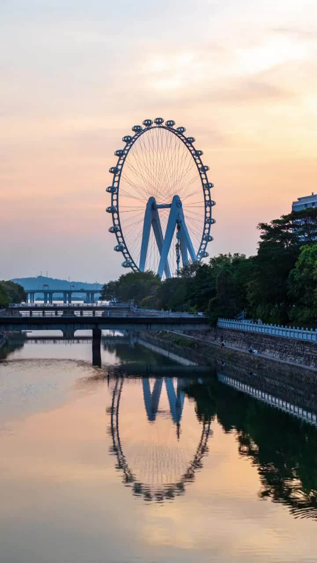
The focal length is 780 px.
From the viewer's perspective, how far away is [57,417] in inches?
1726

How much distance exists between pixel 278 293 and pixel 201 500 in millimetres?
43997

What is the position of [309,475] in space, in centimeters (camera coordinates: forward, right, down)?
(3136, 609, 784)

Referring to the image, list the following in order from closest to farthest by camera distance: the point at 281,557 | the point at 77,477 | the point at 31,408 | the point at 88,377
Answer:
the point at 281,557 < the point at 77,477 < the point at 31,408 < the point at 88,377

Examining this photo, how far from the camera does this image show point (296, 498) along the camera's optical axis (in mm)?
27734

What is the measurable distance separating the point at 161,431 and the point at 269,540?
683 inches

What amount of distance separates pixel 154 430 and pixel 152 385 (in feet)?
59.8

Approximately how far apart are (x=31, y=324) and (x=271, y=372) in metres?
28.5

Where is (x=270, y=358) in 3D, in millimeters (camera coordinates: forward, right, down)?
(60438, 8694, 6019)

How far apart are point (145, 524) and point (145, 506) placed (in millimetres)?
1859

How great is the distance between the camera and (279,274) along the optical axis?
70.0m

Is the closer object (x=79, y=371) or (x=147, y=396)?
(x=147, y=396)

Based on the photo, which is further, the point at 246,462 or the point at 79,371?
the point at 79,371

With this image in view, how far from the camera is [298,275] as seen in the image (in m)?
63.1

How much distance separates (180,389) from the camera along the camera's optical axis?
5741cm

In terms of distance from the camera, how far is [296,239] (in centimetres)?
7412

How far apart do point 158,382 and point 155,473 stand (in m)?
29.4

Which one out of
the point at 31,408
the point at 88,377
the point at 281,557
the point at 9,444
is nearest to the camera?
the point at 281,557

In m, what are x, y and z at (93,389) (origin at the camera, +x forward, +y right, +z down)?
(55.59, -4.62, 7.78)

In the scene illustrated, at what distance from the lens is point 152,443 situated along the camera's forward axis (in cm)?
3725

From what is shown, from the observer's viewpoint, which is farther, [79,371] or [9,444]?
[79,371]

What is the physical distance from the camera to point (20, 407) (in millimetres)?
46750

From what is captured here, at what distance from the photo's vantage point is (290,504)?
2700cm
